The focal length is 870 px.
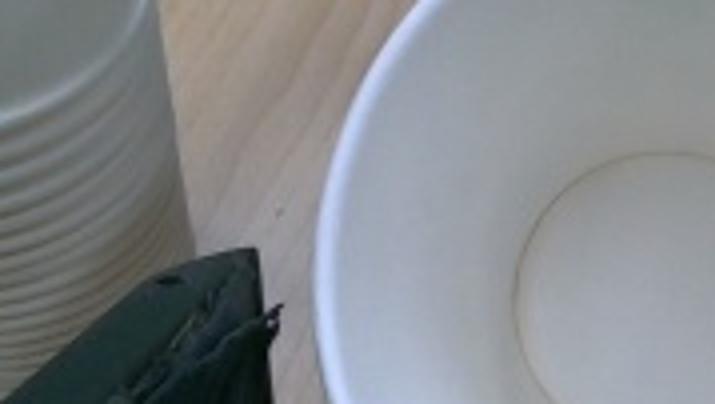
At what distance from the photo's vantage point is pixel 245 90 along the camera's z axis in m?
0.29

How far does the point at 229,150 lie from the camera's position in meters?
0.27

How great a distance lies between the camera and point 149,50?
6.66 inches

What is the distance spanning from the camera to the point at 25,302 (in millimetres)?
183

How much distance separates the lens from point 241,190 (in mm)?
264

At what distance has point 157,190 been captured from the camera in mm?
190

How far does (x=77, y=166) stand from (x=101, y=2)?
1.15 inches

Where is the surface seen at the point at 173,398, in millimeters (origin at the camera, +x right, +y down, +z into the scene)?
(-15, 16, 74)

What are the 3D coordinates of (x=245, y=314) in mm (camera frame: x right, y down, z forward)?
(-10, 11, 87)

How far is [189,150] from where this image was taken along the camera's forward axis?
10.69 inches

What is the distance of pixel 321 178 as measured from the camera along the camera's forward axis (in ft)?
0.88

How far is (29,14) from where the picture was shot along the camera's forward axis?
14.0cm

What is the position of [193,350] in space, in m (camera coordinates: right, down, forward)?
(-0.014, 0.013, 0.078)
